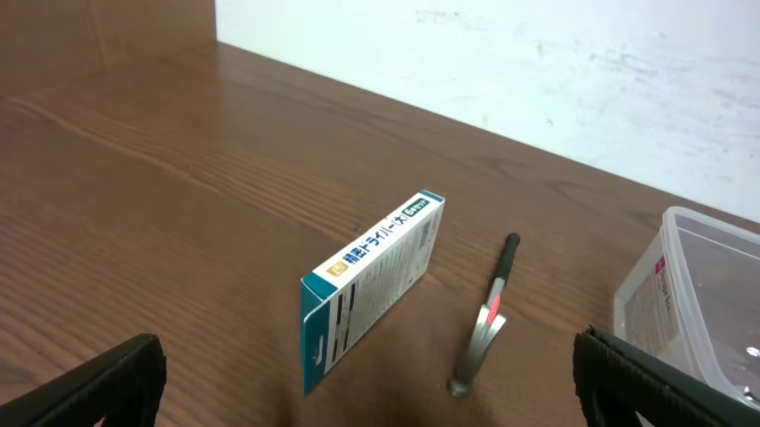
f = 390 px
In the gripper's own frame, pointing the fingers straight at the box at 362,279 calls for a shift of 11 mm to the left and 62 mm down.
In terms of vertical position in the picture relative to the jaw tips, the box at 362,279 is further up.
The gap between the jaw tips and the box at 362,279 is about 133 mm.
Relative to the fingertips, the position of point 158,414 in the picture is lower.
